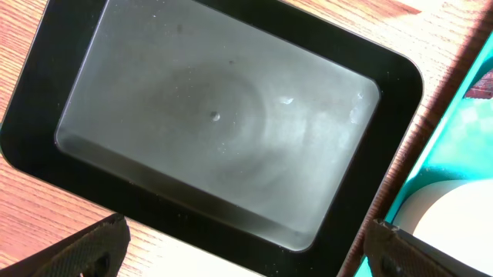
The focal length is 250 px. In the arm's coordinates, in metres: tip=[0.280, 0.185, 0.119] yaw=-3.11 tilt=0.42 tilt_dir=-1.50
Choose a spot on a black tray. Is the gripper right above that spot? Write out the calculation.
Black tray: at (177, 207)
Where the gripper would land: (248, 171)
Offset right in the image ~ -0.062 m
Offset up in the image ~ -0.032 m
Image right, in the arm's axes = (cos(yaw), sin(yaw)) = (cos(-3.11), sin(-3.11)) = (-1.000, -0.032)
Image up, in the arm's axes = (-sin(yaw), cos(yaw)) = (0.032, -1.000)
Move = offset right * image right + offset up * image up = -0.062 * (-1.000, -0.032) + (-0.032) * (0.032, -1.000) = (0.061, 0.034) m
New position = tip + move = (0.280, 0.185) + (0.061, 0.034) = (0.341, 0.219) m
Distance to move = sqrt(0.061**2 + 0.034**2) = 0.070 m
Lined up (within 0.02 m)? 0.070 >= 0.02, so no
